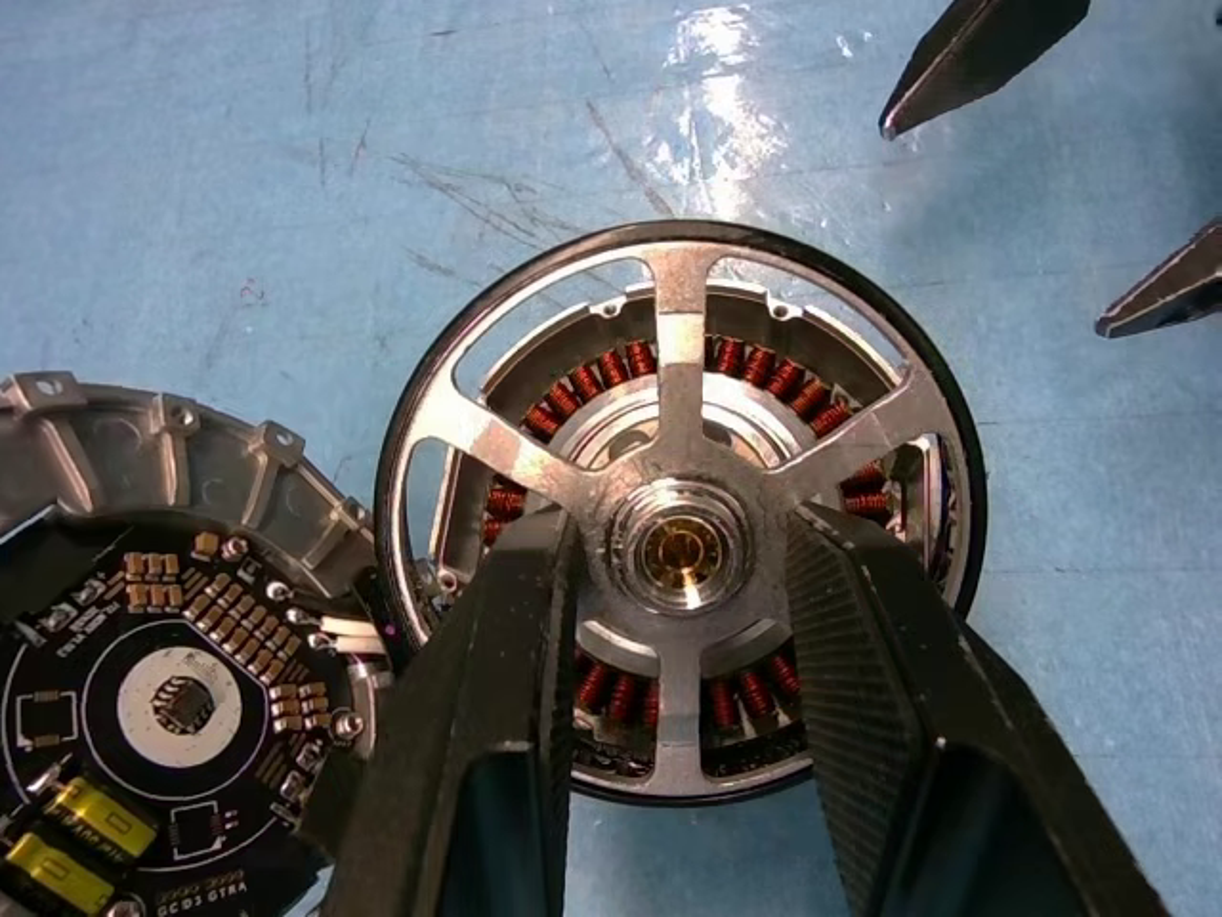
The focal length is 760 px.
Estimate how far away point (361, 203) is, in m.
0.22
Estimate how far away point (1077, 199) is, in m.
0.17
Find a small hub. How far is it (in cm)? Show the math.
Pixel: (680, 539)
Endpoints: (611, 547), (749, 547)
Size in pixels = 749 - 611 = 138 px
Actual size ~ 1.9 cm
Depth = focal length * actual size / size in pixels = 760 * 1.9 / 138 = 10.5 cm
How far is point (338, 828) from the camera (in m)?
0.11
